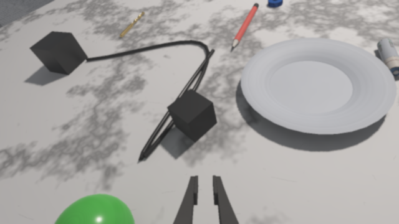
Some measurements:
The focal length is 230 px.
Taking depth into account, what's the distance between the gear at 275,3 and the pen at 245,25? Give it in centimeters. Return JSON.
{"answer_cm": 7.7}

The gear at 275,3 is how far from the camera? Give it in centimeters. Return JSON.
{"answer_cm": 37.4}

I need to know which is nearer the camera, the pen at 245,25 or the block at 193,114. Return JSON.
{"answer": "block"}

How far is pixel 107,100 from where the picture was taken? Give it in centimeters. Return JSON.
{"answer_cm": 30.5}

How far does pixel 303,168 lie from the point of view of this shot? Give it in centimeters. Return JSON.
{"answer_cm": 19.7}

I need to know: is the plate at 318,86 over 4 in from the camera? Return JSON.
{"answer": true}

